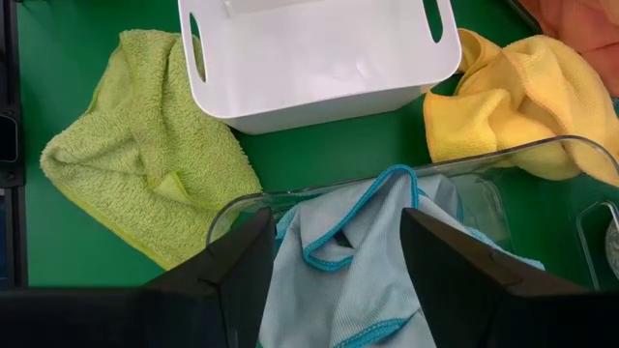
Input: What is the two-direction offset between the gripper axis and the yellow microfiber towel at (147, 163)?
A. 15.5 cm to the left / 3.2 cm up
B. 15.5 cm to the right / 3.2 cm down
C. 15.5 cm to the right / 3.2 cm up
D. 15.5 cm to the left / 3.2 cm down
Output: D
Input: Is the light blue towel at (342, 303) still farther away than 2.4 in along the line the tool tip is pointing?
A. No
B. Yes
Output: A
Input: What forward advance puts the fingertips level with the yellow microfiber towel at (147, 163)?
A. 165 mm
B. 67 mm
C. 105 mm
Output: A
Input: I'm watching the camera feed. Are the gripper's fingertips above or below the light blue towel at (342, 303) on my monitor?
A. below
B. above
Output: B
